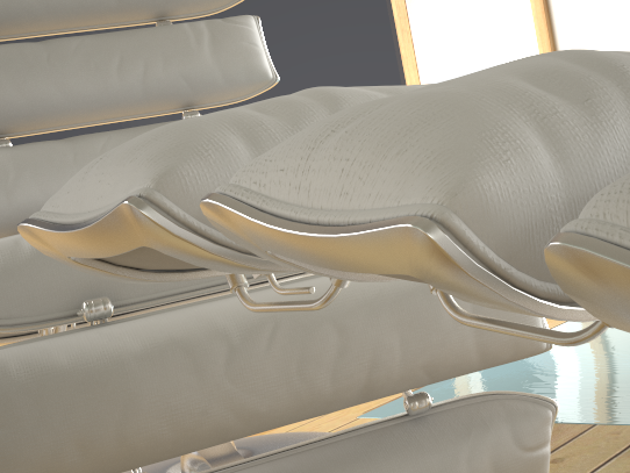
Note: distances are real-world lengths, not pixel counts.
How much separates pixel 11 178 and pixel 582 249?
1.26 meters

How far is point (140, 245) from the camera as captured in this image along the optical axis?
45cm

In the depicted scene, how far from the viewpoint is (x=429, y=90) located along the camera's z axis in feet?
1.21

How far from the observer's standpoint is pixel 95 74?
151cm

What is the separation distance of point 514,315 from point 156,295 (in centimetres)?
34

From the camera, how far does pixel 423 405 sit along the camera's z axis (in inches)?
39.5

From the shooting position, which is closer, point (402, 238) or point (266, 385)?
point (402, 238)

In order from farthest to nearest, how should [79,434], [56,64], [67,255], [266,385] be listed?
[56,64]
[266,385]
[79,434]
[67,255]

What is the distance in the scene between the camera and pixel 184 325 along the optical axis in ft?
2.92

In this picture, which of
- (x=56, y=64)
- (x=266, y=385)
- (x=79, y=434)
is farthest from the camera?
(x=56, y=64)

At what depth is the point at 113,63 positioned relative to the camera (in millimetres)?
1522

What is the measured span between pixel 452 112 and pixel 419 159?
1.1 inches

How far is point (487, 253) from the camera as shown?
0.31 metres

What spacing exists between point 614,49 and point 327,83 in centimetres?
180

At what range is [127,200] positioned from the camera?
426 mm

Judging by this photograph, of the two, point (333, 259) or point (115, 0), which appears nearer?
point (333, 259)

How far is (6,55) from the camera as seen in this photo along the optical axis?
4.86 feet

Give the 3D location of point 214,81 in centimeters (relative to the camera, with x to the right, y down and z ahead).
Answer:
(-15, -23, 158)

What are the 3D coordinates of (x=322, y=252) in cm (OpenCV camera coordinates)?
(0, 1, 34)

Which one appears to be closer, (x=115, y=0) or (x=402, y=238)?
(x=402, y=238)

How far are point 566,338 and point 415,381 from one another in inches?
22.4

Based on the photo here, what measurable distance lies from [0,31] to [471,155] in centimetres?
137

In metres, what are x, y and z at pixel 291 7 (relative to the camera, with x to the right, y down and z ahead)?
(-0.08, -0.76, 3.46)
